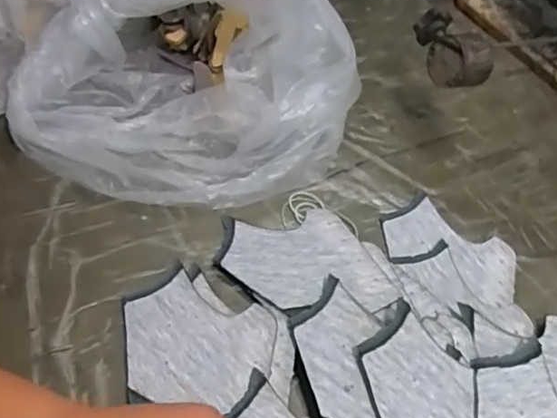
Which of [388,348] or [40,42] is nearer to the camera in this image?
[388,348]

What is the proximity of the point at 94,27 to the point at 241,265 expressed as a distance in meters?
0.26

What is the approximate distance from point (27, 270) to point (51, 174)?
9.3cm

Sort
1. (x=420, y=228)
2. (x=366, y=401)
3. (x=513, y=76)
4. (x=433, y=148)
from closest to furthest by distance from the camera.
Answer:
(x=366, y=401) → (x=420, y=228) → (x=433, y=148) → (x=513, y=76)

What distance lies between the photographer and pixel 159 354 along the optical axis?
406mm

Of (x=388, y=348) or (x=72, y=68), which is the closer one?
(x=388, y=348)

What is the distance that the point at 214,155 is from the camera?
0.52 meters

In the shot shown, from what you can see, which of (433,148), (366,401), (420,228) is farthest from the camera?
(433,148)

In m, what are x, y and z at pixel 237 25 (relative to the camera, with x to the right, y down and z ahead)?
(-0.043, -0.192, 0.581)

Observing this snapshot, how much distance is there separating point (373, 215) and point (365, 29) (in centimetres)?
29.1

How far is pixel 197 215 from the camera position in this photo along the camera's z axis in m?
0.48

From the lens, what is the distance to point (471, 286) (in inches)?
18.46

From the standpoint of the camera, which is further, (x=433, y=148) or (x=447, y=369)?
(x=433, y=148)

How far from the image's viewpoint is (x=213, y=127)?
20.44 inches

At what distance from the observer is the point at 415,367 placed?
0.40m

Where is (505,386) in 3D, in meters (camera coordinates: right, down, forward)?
(0.150, 0.116, 0.399)

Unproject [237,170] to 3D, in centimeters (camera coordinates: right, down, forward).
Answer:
(-3.6, -3.4, 49.3)

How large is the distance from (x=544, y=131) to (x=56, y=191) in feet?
1.59

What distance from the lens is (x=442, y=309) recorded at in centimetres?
44.0

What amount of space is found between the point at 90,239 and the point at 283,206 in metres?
0.17

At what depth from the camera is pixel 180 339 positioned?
1.364 feet

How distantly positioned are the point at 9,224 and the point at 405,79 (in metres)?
0.43

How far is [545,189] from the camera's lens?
0.54m
